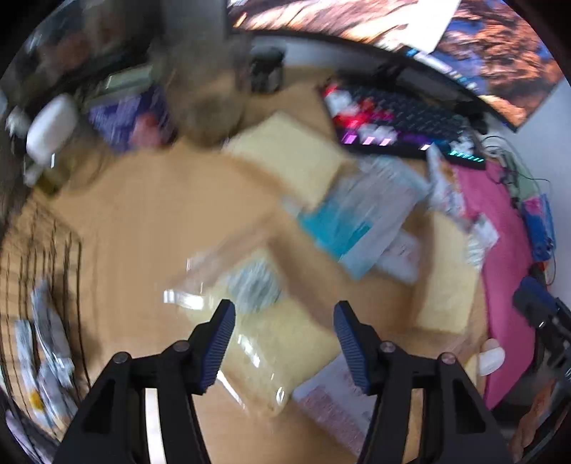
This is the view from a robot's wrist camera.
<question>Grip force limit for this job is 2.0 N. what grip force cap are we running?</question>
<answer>The grip force is capped at 2.0 N.</answer>
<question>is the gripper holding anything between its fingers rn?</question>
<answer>No, the fingers are open and not gripping anything.</answer>
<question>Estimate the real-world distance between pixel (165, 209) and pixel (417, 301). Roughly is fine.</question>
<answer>~232 mm</answer>
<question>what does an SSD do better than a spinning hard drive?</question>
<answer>It reads and writes data faster since it has no moving parts.</answer>
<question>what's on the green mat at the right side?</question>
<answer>the mat is pink, not green</answer>
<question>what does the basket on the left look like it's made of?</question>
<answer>metal wire, looks like</answer>
